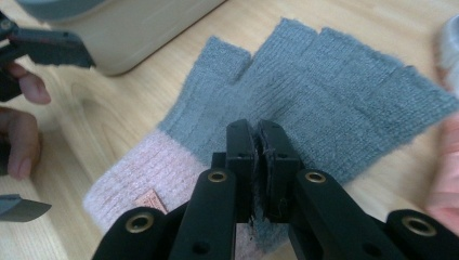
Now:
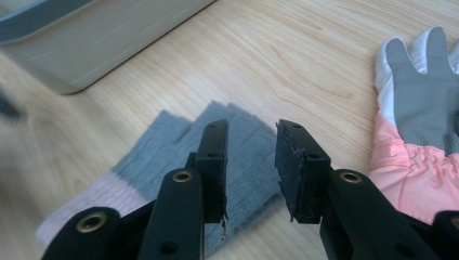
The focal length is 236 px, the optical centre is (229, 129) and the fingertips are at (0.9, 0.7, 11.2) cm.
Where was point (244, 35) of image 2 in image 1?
[289, 14]
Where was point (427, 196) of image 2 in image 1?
out of view
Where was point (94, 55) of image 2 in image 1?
[142, 35]
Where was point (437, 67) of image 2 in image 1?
out of view
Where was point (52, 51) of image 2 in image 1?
[105, 30]
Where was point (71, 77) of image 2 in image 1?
[119, 58]
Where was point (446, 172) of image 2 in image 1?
out of view
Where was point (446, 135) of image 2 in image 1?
out of view
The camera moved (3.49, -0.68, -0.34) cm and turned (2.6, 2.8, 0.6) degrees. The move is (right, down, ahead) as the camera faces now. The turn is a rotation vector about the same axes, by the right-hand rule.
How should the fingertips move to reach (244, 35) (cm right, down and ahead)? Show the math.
Match in image 1: (289, 14)
Lens distortion: small
With the camera's turn undone = (289, 14) rotated by (-2.6, -2.8, -0.6) degrees = (275, 28)
Parallax in x = 275 − 244 = 31 px
Pixels from centre = 275 − 229 = 46 px
Depth = (focal length × move right − pixels from centre × move ahead) / parallax = (236 × 3.49 − 46 × (-0.34)) / 31 = (823.64 − (-15.64)) / 31 = 839.28 / 31 = 27.1 cm
Right of the camera = (x − centre x) × depth / focal length = (244 − 229) × 27.1 / 236 = 1.7 cm
Down from the camera = (y − centre y) × depth / focal length = (35 − 129) × 27.1 / 236 = -10.8 cm
From the fingertips = (right, down, depth) − fingertips = (1.7, -10.8, 27.1) − (0.9, 0.7, 11.2) = (0.8, -11.5, 15.9) cm
Would the fingertips close on that exact spot? no
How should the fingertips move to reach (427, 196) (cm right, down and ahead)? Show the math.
Match in image 1: out of view, so can't triangulate
Estimated depth ≈ 12.8 cm
Right of the camera ≈ 10.9 cm
Down from the camera ≈ 3.7 cm
From the fingertips = (right, down, depth) − fingertips = (10.9, 3.7, 12.8) − (0.9, 0.7, 11.2) = (10.0, 3.0, 1.6) cm
Would the fingertips close on that exact spot? no
